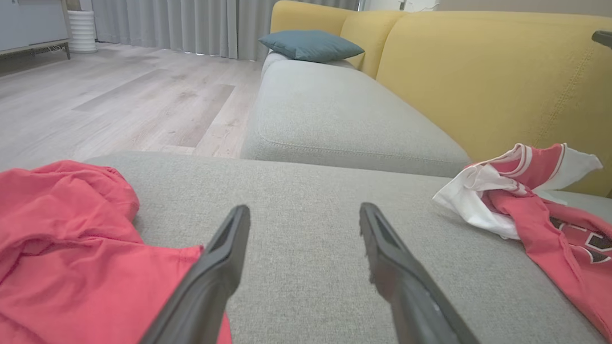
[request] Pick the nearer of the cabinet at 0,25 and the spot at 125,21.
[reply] The cabinet at 0,25
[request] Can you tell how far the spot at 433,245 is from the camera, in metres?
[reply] 0.286 metres
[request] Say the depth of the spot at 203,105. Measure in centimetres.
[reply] 174.6 centimetres
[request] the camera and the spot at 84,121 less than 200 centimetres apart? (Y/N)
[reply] Y
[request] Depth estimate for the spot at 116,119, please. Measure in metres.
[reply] 1.383 metres
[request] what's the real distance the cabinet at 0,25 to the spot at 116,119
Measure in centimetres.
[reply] 123.4 centimetres
